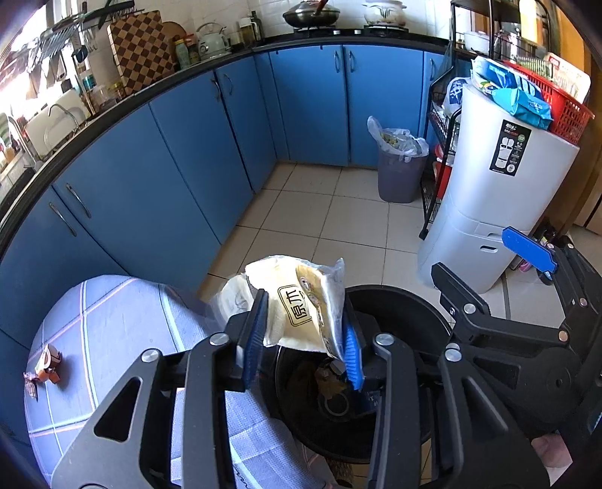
is pixel (292, 161) nearer to camera compared to pixel (200, 94) No.
Who's closer to the camera, pixel (158, 121) or pixel (306, 255)? pixel (158, 121)
In this picture, how far from the camera is pixel (168, 318) (centimeters)? Number only. 20.9
Is pixel (223, 88) set back farther from the camera than pixel (237, 356)? Yes.
How far apart, point to point, are pixel (292, 161) and pixel (306, 255) (centimeters)? Number only. 70.9
